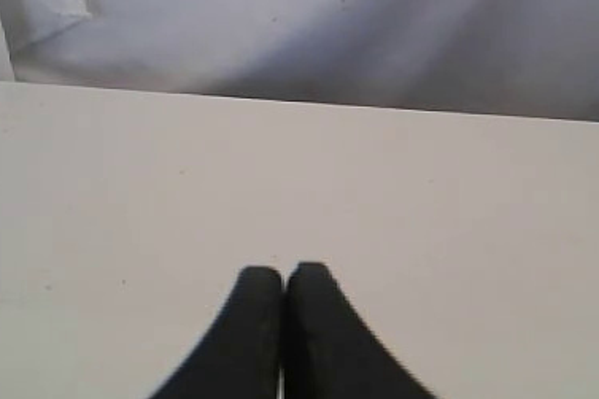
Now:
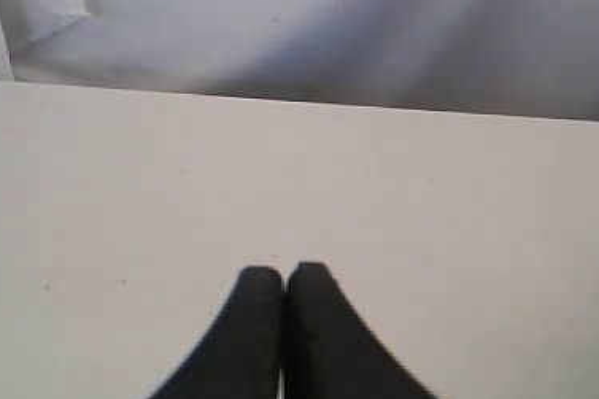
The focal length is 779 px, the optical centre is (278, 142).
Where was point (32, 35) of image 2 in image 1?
[33, 35]
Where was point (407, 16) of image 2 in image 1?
[407, 16]
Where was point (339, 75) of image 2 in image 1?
[339, 75]
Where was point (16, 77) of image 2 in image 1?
[17, 77]
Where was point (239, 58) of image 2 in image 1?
[239, 58]
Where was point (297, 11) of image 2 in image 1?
[298, 12]
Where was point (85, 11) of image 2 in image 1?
[85, 11]
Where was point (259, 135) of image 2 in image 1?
[259, 136]
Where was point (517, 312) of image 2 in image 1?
[516, 313]
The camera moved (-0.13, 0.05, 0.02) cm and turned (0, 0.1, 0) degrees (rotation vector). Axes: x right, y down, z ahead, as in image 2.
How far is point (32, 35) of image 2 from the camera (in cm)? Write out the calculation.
Match in image 1: (33, 35)
Lens distortion: small
With the camera's turn undone = (33, 35) rotated by (0, -0.1, 0) degrees = (32, 35)
Shift in x = 32 - 32 = 0 px, too small to triangulate
Depth ≈ 76.8 cm
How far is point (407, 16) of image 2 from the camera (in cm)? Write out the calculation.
Match in image 1: (407, 16)
Lens distortion: small
With the camera's turn undone = (407, 16) rotated by (0, -0.1, 0) degrees = (406, 16)
Shift in x = 406 - 407 = -1 px, too small to triangulate
Depth ≈ 74.6 cm
